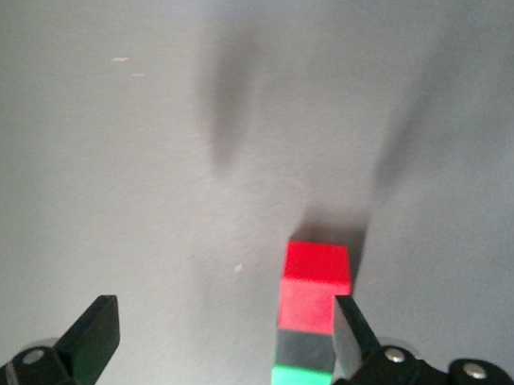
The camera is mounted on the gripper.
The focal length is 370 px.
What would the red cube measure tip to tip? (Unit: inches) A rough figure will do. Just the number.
2
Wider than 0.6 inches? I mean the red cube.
Yes.
